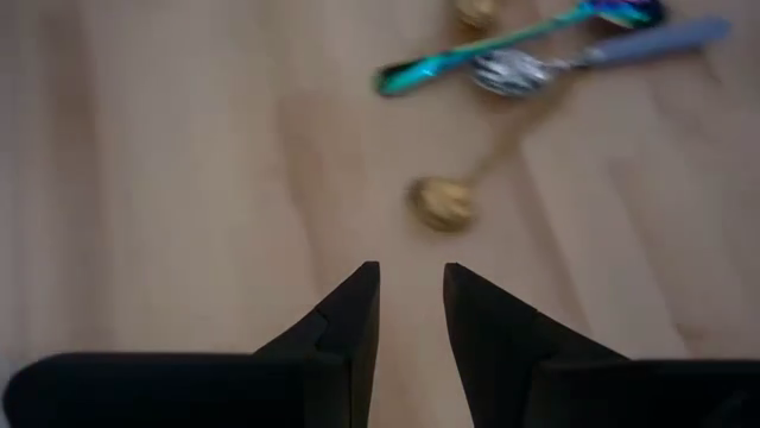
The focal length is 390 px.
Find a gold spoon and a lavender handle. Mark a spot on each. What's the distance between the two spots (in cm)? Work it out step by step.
Gold spoon: at (439, 195), depth ≈ 20.9 cm
Lavender handle: at (656, 42), depth ≈ 23.7 cm
Offset across the image ≈ 17.0 cm
Depth offset = 23.7 - 20.9 = 2.8 cm
Total distance = √(offset across the image² + depth offset²) = √(17.0² + 2.8²) = 17.2 cm
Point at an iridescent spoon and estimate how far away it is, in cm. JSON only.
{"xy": [439, 63], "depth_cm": 23.7}
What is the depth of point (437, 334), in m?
0.207
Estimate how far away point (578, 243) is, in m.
0.219
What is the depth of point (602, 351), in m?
0.061
